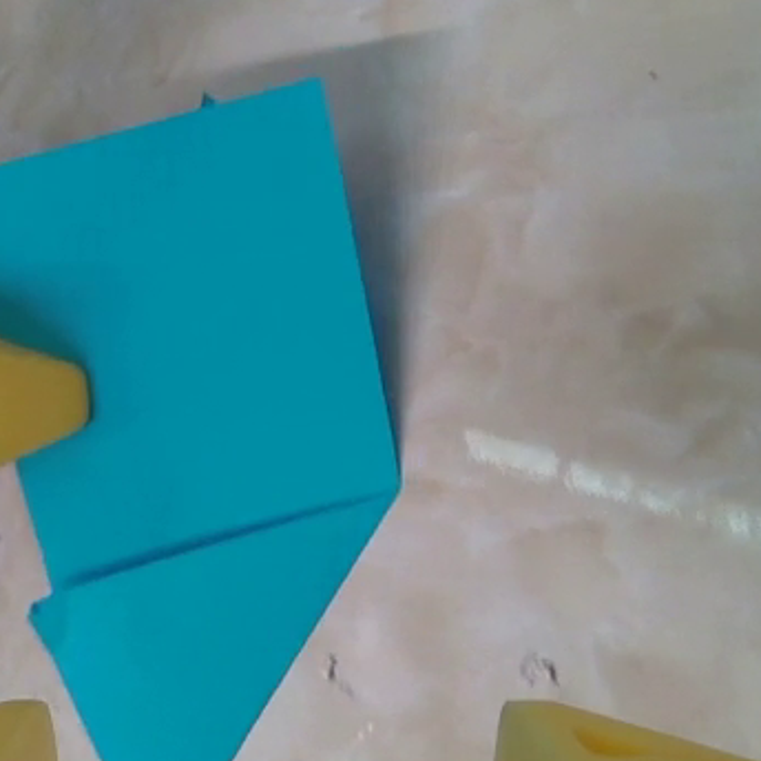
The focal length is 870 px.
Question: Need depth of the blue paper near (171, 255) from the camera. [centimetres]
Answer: 19.4 centimetres

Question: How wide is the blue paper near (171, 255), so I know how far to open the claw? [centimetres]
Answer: 8.6 centimetres

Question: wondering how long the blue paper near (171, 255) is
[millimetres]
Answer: 144 millimetres

